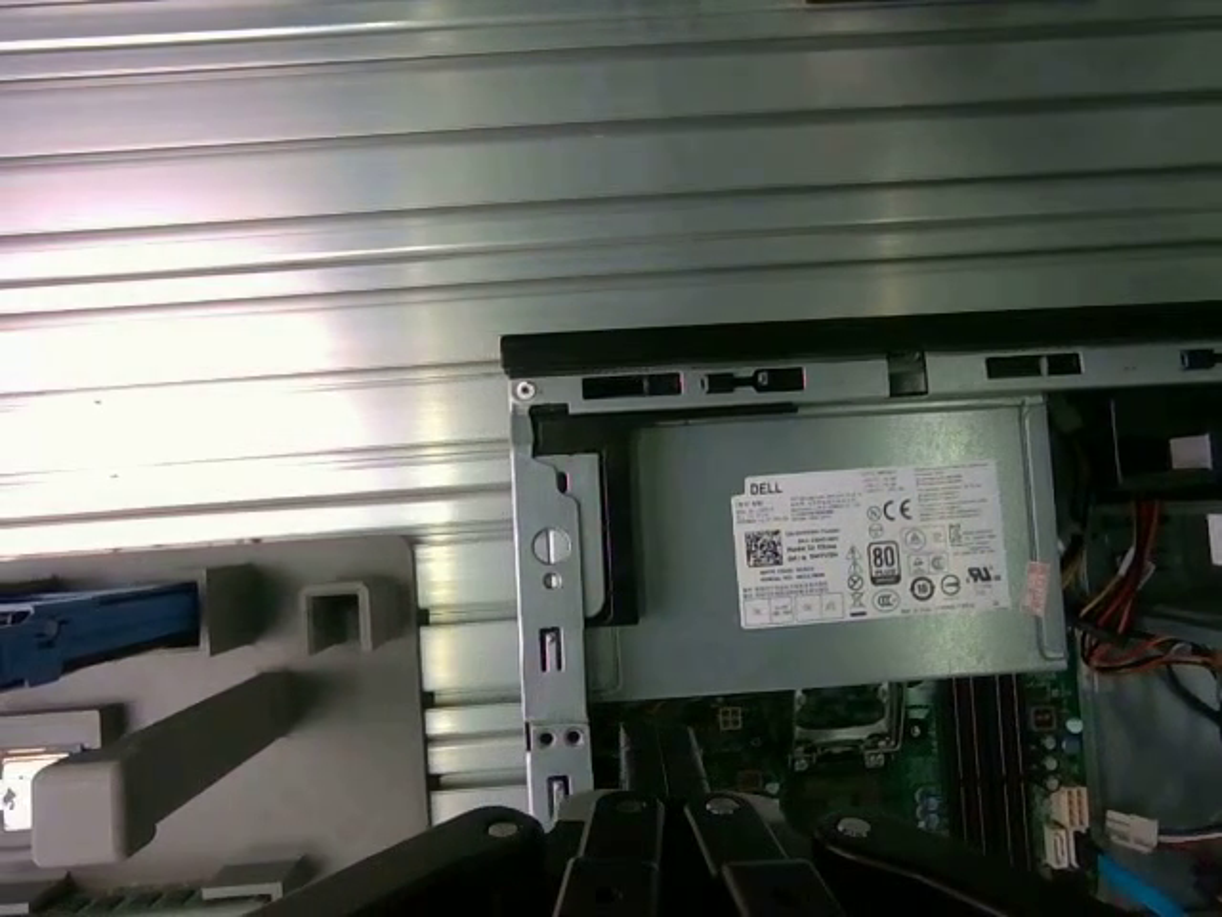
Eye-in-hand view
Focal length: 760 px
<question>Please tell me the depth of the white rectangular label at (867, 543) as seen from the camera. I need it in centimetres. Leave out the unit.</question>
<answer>21.4</answer>
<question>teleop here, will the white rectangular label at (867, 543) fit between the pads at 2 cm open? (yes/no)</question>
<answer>no</answer>
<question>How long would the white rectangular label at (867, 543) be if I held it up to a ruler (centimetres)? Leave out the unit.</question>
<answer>7.8</answer>
